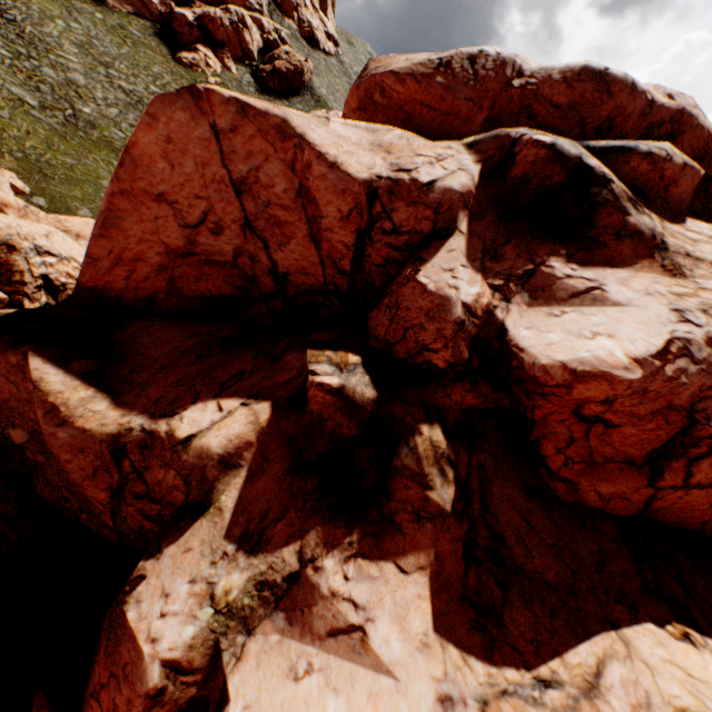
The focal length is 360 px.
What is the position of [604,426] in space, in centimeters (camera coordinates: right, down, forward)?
(900, 256, 1289)

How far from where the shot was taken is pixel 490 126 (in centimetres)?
2267

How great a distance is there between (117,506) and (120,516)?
0.43m

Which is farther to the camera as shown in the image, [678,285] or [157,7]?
[157,7]

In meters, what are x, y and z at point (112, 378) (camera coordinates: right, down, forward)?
(-10.49, 0.98, 15.36)

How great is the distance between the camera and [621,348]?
12.4 metres

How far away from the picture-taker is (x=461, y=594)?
457 inches

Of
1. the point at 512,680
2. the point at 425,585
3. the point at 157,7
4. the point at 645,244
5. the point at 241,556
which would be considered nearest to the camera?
the point at 512,680

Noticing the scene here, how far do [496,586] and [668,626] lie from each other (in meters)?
4.90

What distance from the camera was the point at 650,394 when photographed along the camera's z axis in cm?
1201

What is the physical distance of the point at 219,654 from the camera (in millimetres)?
11188

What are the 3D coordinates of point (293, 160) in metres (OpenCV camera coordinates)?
(-3.15, -9.77, 17.81)

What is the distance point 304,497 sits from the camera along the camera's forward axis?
13.7m

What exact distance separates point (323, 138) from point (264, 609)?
2020 cm

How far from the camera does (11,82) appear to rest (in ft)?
101

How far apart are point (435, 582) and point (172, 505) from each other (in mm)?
9980

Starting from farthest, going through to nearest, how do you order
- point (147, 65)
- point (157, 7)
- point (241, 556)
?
point (157, 7)
point (147, 65)
point (241, 556)

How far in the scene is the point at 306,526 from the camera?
43.0 feet

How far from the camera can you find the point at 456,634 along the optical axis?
35.5ft

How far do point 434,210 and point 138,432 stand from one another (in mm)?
16127

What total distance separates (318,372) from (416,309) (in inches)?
197

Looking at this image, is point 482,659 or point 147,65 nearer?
point 482,659

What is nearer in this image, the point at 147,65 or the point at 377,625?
the point at 377,625
